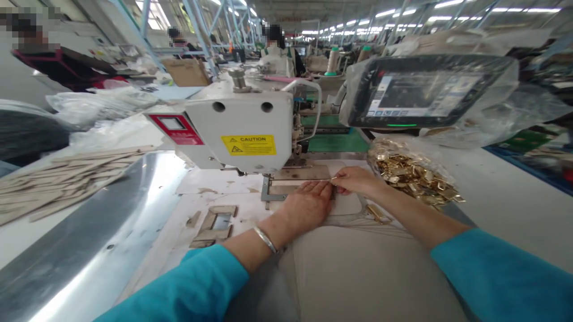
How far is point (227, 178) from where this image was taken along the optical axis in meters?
0.36

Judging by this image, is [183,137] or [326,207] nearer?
[183,137]

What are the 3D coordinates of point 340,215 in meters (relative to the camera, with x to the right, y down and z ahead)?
(0.102, 0.141, 0.286)

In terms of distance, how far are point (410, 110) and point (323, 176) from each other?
246 millimetres

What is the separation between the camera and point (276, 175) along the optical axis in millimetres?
358

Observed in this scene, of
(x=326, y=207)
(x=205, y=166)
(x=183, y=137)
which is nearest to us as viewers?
(x=183, y=137)

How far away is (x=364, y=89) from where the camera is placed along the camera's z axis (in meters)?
0.24

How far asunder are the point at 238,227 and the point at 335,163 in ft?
1.01

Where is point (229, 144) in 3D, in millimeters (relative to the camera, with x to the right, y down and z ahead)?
(-75, -30, 179)

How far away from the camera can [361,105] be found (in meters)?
0.26

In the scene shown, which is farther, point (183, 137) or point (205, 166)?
point (205, 166)

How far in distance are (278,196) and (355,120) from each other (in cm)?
26.2

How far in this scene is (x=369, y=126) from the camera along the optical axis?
0.954ft

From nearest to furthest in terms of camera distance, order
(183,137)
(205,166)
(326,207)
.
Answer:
1. (183,137)
2. (205,166)
3. (326,207)

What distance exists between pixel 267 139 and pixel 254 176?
218mm

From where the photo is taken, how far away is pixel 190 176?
1.188 ft

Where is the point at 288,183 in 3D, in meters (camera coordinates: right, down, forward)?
(-0.002, 0.067, 0.346)

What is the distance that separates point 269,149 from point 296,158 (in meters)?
0.23

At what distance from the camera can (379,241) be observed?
0.772 ft

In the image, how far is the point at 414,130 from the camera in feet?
1.98

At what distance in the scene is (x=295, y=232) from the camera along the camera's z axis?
21.9 centimetres

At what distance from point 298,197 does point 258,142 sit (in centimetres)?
15.9
